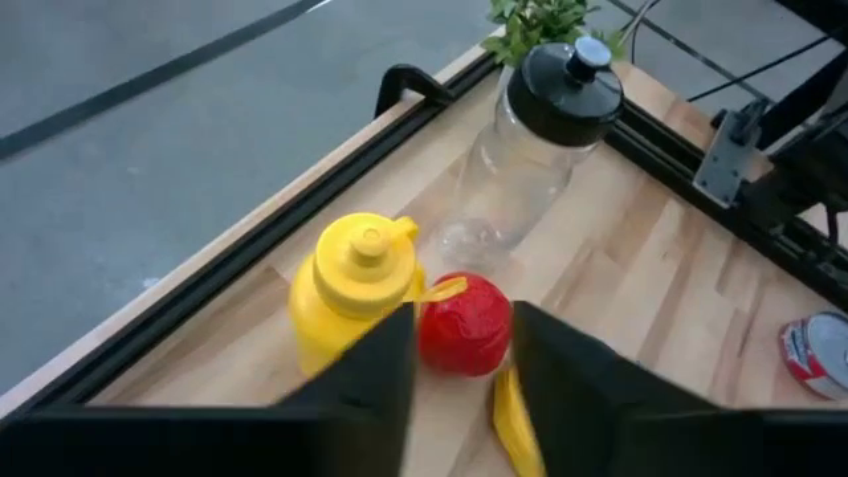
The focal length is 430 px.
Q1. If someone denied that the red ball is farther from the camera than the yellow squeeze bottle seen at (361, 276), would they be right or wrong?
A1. wrong

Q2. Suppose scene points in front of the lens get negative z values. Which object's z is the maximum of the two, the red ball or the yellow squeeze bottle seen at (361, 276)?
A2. the yellow squeeze bottle

